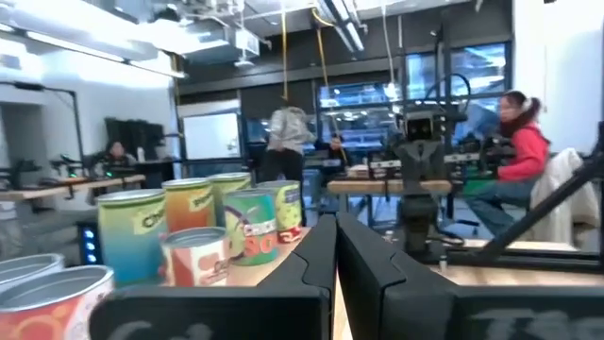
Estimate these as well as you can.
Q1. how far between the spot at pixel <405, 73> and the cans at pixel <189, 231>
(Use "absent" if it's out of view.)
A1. About 479 cm.

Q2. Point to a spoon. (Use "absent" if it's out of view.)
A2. absent

